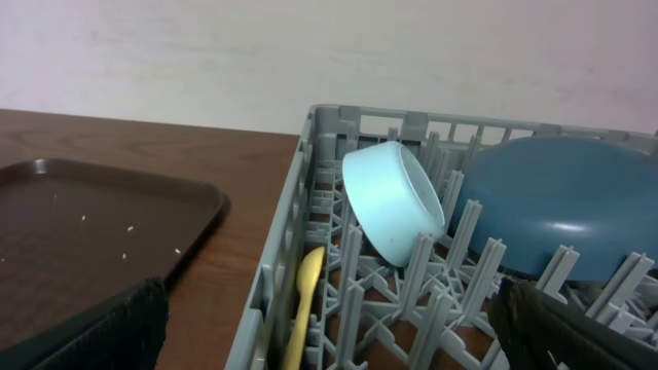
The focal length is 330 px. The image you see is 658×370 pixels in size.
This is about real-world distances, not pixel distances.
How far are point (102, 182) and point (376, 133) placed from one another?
0.374m

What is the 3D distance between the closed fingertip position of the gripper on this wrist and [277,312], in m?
0.134

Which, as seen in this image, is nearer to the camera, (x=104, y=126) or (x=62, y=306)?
(x=62, y=306)

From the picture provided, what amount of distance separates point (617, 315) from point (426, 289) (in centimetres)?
14.4

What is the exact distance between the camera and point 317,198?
40.9 cm

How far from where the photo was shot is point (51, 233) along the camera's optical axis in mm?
341

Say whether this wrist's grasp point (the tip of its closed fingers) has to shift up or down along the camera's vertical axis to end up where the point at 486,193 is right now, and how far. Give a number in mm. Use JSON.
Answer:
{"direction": "up", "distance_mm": 25}

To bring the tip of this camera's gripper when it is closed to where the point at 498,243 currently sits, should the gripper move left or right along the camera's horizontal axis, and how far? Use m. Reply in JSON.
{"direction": "right", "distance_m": 0.125}

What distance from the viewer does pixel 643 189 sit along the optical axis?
10.81 inches

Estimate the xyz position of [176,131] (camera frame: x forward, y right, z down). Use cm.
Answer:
(59.2, -26.6, -9.4)

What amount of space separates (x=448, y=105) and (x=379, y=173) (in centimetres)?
36.8

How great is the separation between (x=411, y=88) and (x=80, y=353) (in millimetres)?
569

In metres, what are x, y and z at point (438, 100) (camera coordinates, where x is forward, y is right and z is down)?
(0.569, 0.192, -0.142)

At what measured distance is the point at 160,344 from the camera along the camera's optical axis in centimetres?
9.2

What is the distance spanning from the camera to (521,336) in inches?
3.16

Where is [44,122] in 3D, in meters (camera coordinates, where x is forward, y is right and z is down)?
(0.582, -0.495, -0.107)

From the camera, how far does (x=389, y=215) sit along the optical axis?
26.0cm

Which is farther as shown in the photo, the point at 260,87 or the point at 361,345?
the point at 260,87

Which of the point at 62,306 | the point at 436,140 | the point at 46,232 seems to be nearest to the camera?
the point at 62,306

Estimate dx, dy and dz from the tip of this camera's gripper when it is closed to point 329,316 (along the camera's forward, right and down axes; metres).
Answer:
(0.183, 0.003, 0.076)

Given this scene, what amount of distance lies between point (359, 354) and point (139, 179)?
35.2 centimetres

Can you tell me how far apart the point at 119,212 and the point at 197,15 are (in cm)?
33.7

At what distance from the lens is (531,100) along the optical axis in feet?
1.833

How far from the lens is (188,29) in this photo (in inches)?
21.20

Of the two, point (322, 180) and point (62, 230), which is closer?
point (62, 230)

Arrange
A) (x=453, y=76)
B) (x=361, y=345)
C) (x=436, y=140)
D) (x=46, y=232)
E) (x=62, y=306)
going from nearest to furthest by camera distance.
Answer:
1. (x=361, y=345)
2. (x=62, y=306)
3. (x=46, y=232)
4. (x=436, y=140)
5. (x=453, y=76)

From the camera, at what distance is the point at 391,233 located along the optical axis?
26.3cm
